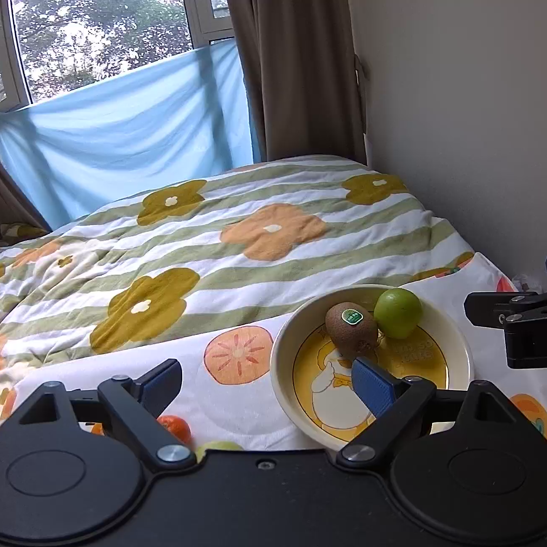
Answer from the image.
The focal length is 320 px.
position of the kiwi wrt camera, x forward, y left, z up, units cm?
(29.6, -8.6, -4.7)
